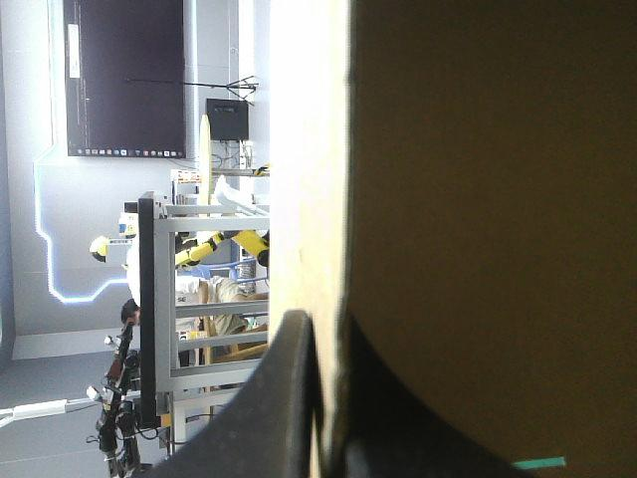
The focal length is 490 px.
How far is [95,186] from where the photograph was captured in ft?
7.380

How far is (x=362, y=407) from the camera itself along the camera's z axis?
0.245 ft

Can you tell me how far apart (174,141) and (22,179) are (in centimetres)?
66.0

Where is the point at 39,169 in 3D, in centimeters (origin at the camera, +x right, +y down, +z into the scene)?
(-119.3, -19.4, 215.6)

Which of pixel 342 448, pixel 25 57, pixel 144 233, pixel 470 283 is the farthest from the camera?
pixel 25 57

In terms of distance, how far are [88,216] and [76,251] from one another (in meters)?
0.173

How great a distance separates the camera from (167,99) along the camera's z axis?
2341 millimetres

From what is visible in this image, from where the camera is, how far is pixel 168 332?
42.20 inches

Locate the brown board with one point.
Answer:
(478, 199)

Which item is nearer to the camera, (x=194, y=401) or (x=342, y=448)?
(x=342, y=448)

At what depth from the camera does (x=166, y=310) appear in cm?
106.5

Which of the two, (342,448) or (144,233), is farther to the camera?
(144,233)

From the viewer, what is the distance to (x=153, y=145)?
2.315 metres

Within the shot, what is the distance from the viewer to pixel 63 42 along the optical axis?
2111 millimetres

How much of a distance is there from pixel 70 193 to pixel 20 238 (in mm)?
290

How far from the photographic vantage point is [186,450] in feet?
0.212

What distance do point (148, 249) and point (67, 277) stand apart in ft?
4.972

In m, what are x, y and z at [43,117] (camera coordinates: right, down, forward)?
(-1.160, -0.418, 2.128)
